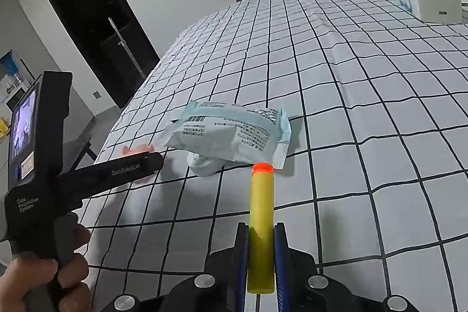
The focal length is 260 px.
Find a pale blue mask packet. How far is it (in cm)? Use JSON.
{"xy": [236, 133], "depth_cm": 19.9}
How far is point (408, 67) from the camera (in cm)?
23.5
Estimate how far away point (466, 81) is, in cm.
19.4
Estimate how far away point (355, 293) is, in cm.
12.4
